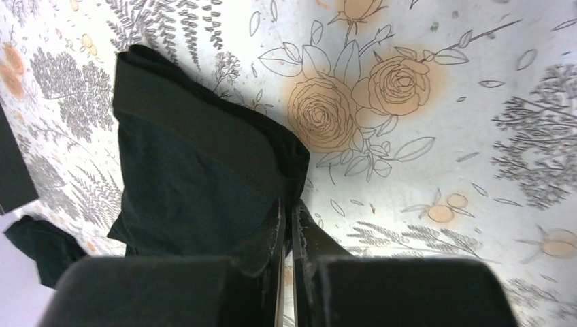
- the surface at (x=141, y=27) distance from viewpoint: 18.8 centimeters
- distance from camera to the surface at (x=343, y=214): 17.7 centimeters
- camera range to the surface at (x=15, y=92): 32.6 centimeters
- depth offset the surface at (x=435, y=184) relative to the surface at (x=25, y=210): -39.8 centimeters
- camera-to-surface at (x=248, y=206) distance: 19.6 centimeters
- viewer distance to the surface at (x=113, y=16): 19.6 centimeters
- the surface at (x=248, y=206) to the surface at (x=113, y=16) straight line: 15.7 centimeters
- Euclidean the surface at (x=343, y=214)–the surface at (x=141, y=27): 17.5 centimeters
